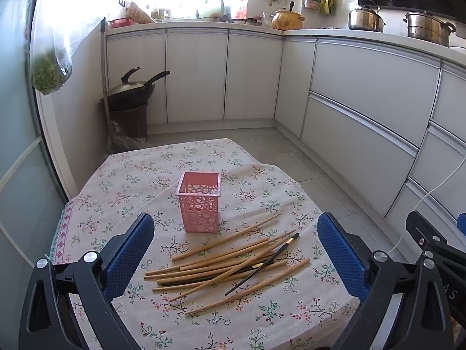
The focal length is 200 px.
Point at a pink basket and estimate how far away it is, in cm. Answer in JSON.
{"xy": [201, 213], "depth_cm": 35.1}
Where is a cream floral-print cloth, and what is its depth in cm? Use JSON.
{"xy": [283, 319], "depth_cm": 22.7}
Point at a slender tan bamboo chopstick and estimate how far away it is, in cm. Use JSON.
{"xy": [302, 263], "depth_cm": 31.8}
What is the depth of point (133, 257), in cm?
8.1
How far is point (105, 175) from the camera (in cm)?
48.9
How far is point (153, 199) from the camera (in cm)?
44.2
